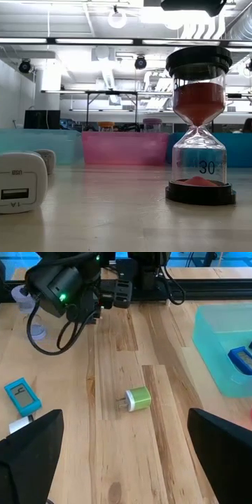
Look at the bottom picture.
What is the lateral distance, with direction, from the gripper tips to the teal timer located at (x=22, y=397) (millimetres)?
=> left: 149 mm
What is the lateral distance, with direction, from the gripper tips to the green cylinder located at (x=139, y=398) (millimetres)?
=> right: 35 mm
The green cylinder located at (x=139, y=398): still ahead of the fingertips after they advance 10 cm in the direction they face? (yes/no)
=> yes
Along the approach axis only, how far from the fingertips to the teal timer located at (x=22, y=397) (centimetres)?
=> 23.2 cm
